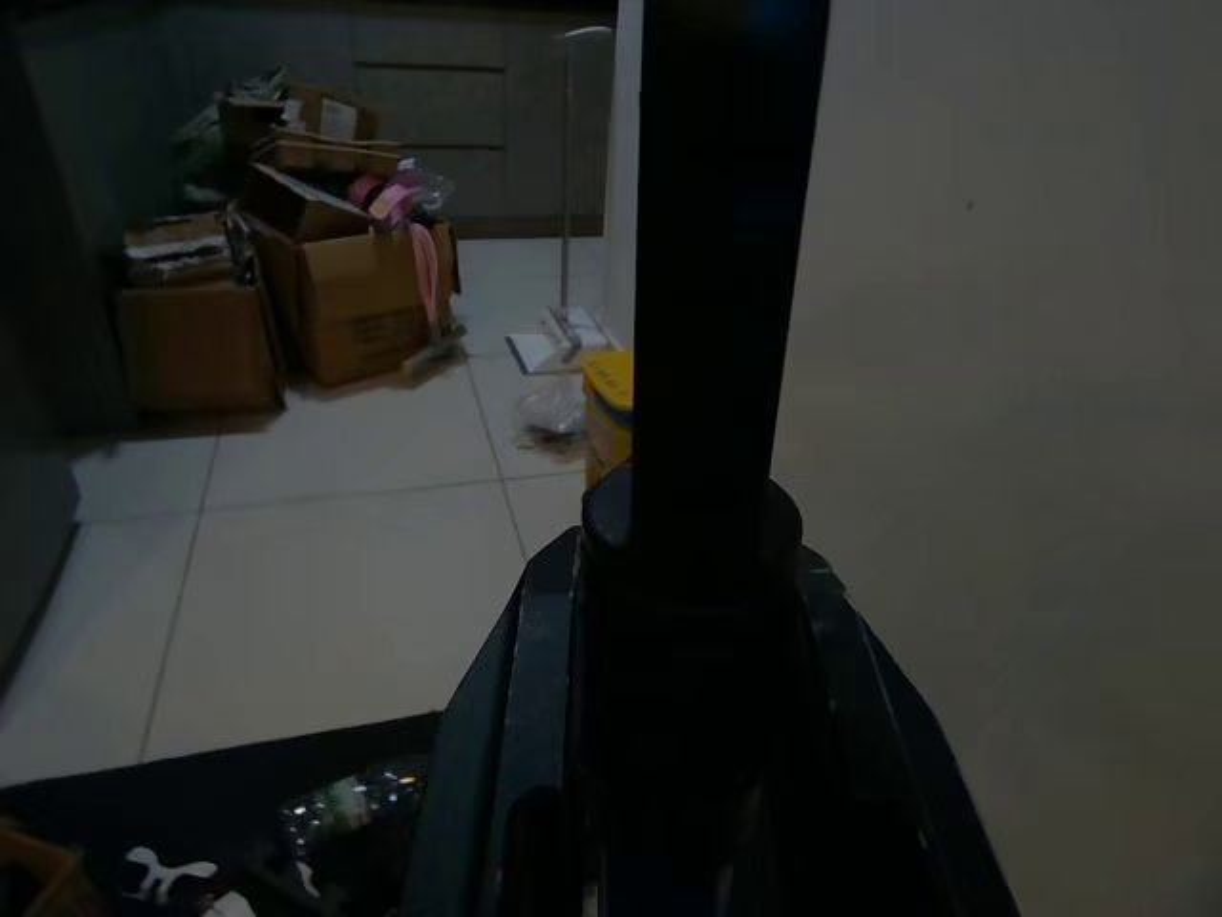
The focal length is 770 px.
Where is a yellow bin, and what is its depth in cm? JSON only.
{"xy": [608, 371], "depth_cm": 110.5}
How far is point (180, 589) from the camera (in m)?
1.016
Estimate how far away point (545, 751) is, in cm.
6.4
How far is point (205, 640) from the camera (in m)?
0.951
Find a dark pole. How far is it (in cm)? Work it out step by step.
Pixel: (732, 71)
Endpoints: (638, 283), (790, 290)
Span in the image = √((790 − 638)² + (290 − 283)²) = 152 px
Real span ≈ 1.3 cm
Depth = focal length × real span / span in the image = 770 × 1.3 / 152 = 6.6 cm
